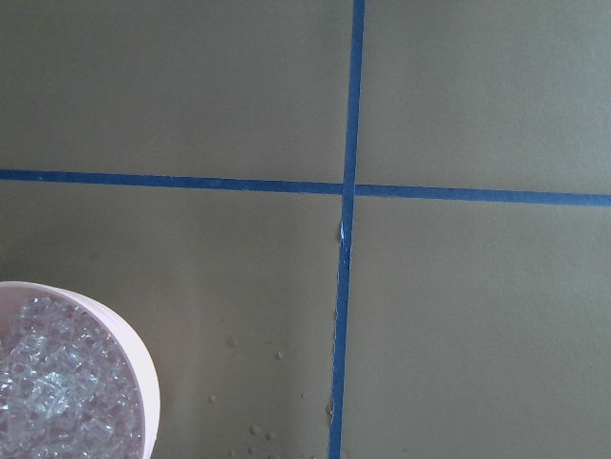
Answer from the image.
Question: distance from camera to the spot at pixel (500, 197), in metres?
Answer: 0.385m

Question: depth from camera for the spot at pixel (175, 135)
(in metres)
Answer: 0.410m

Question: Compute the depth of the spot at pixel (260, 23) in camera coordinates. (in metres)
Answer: 0.409m

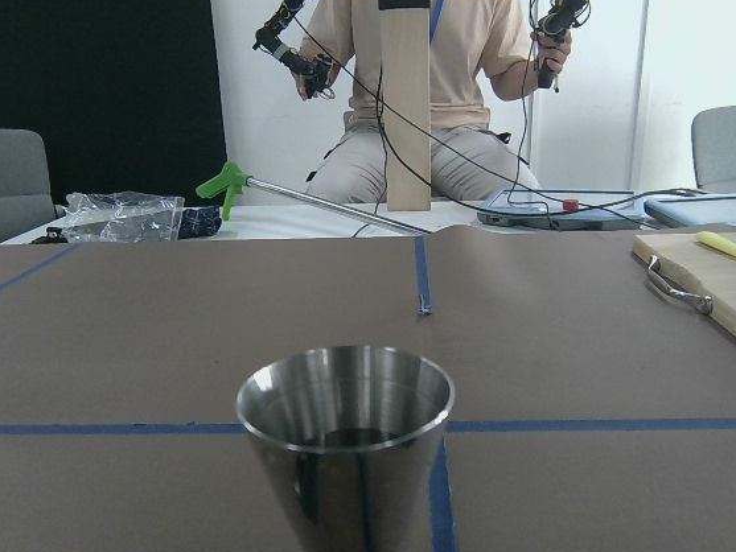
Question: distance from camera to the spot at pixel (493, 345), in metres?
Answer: 0.425m

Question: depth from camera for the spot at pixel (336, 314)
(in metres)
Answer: 0.491m

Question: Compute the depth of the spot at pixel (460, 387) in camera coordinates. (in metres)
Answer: 0.371m

